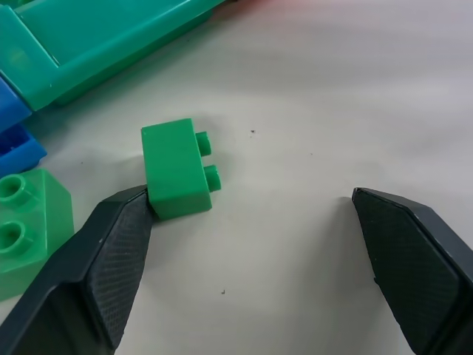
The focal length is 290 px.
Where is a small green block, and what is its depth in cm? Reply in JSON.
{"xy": [181, 185], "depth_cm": 9.3}
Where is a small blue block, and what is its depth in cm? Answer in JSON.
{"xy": [13, 110], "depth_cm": 9.4}
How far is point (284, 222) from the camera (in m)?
0.104
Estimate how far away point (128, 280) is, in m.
0.074
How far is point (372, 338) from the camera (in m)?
0.082
